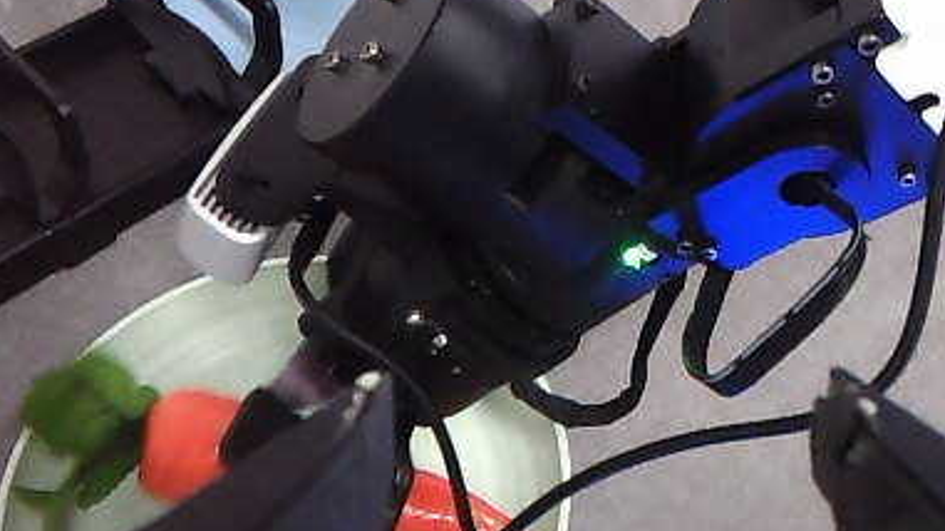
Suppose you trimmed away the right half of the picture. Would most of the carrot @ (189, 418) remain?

yes

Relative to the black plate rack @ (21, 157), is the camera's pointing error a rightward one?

yes

